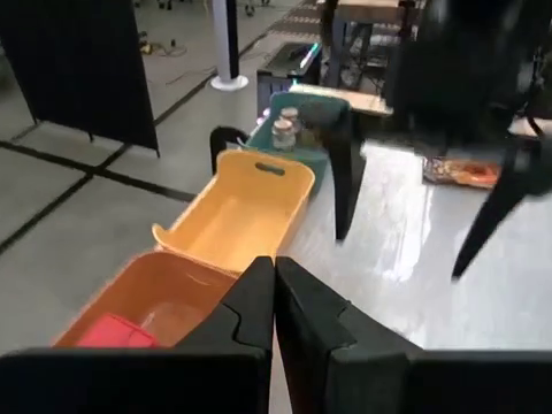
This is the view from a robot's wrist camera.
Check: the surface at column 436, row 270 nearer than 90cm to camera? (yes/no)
yes
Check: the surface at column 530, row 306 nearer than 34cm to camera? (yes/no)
no
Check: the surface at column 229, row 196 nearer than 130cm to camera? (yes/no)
yes
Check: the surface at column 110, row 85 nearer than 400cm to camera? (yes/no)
yes
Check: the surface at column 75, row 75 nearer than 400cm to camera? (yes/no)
yes
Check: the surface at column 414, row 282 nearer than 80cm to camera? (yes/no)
yes
